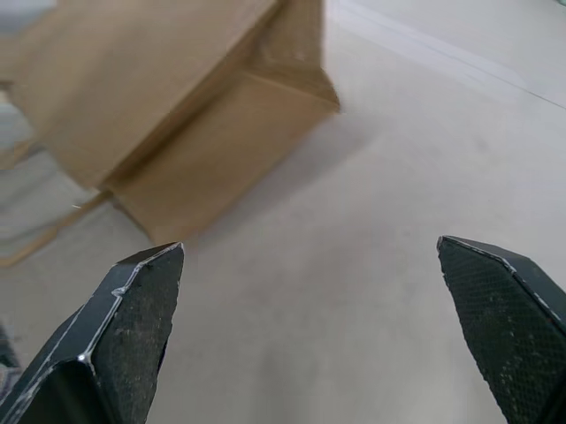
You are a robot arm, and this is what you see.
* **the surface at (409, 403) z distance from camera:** 123 millimetres
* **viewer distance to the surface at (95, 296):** 66 millimetres
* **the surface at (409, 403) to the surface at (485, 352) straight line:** 57 millimetres
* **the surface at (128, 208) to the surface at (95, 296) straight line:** 131 millimetres
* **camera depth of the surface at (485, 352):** 79 millimetres
